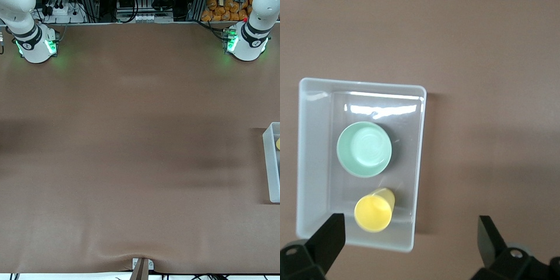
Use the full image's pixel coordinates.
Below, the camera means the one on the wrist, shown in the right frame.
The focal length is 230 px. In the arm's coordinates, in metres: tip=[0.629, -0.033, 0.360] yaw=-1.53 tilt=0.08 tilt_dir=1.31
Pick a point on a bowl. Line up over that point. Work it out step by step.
Bowl: at (364, 149)
Spot straight below the gripper: (434, 159)
Offset right in the picture ≈ -0.165 m
Offset up in the picture ≈ 0.024 m
Picture right, in the arm's axes = (cos(yaw), sin(yaw)) = (cos(-1.53), sin(-1.53)) = (0.041, -0.999)
Picture up, in the arm's axes = (-sin(yaw), cos(yaw)) = (0.999, 0.041)
Move = offset right × picture right + offset up × picture up = -0.165 × (0.041, -0.999) + 0.024 × (0.999, 0.041) = (0.017, 0.166) m
New position = tip + move = (0.629, -0.033) + (0.017, 0.166) = (0.646, 0.133) m
Length of the move = √(0.017² + 0.166²) = 0.167 m
Lined up already (within 0.02 m)? 0.167 ≥ 0.02, so no
